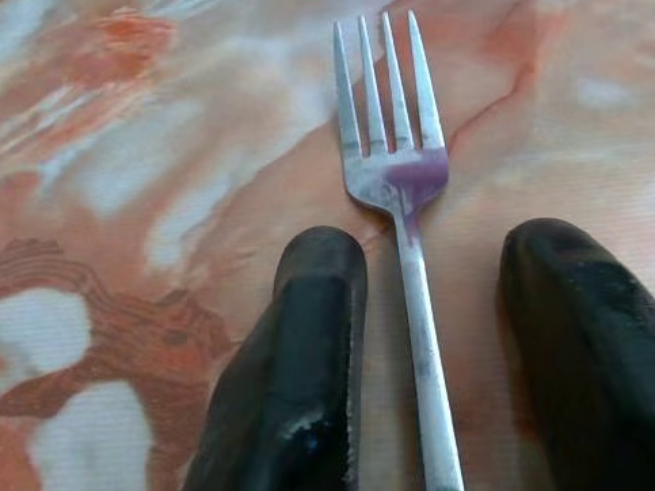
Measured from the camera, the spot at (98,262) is 13 centimeters away.
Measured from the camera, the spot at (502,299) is 10 centimeters away.
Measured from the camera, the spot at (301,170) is 13 centimeters away.
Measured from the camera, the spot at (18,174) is 15 centimeters away.
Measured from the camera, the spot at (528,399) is 9 centimeters away.
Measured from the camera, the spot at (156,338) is 11 centimeters away.
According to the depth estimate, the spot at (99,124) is 16 centimeters from the camera.
